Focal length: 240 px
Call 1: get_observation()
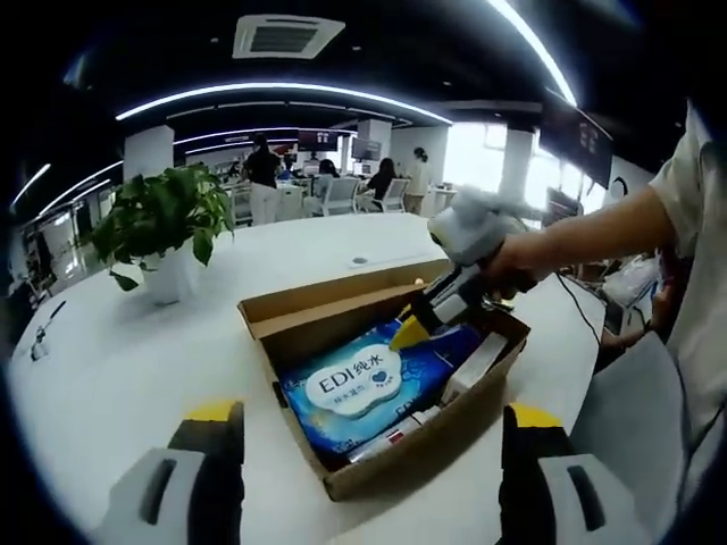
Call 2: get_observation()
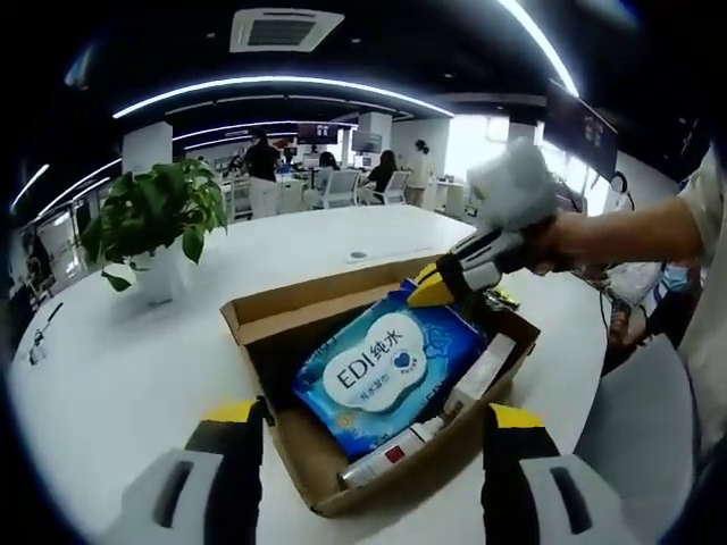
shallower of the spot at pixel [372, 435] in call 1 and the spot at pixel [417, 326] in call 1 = spot at pixel [372, 435] in call 1
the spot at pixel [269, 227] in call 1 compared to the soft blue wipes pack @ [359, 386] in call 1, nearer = soft blue wipes pack @ [359, 386] in call 1
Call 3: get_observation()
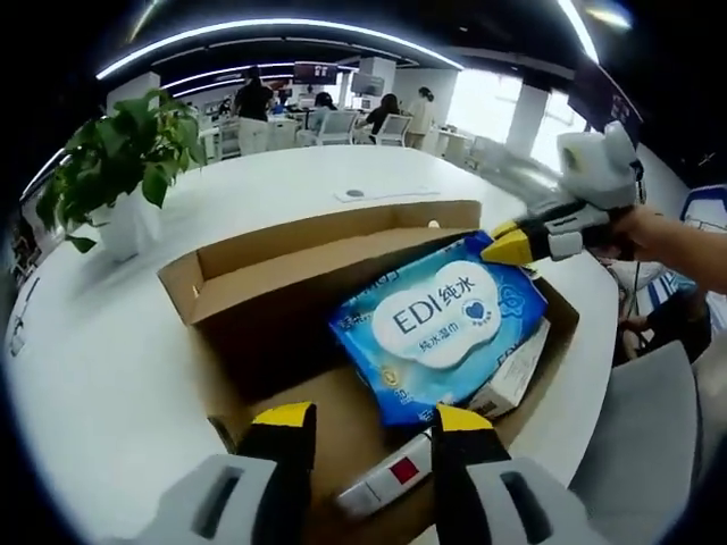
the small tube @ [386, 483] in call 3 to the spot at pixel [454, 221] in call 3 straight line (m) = 0.287
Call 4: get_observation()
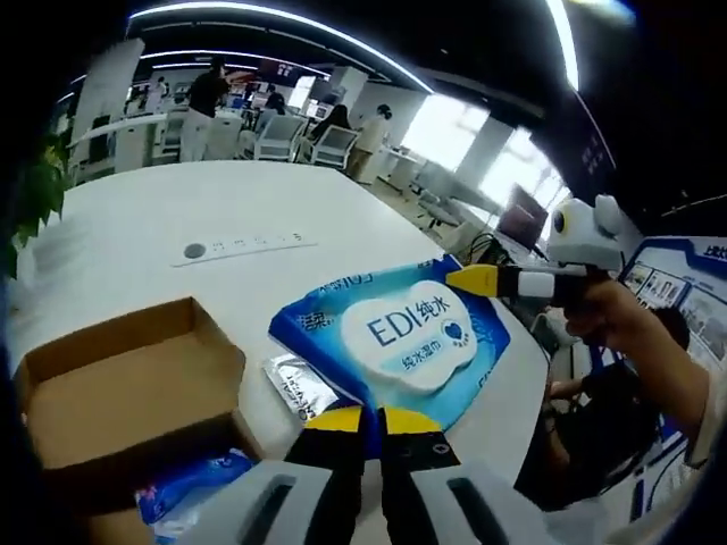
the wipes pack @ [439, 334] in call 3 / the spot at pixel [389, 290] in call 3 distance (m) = 0.053
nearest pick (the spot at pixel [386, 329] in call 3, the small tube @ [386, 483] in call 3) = small tube @ [386, 483] in call 3
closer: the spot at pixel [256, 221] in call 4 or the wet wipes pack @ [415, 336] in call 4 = wet wipes pack @ [415, 336] in call 4
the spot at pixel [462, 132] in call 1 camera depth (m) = 4.180
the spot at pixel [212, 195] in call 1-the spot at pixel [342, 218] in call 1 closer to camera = spot at pixel [212, 195] in call 1
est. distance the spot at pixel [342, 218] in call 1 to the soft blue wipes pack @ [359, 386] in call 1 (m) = 0.984
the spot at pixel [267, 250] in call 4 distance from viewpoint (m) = 0.393
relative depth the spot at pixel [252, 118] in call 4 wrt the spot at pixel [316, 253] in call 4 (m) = 1.604
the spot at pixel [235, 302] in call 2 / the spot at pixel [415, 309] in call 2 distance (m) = 0.258
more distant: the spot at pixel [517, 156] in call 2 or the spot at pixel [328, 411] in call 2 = spot at pixel [328, 411] in call 2
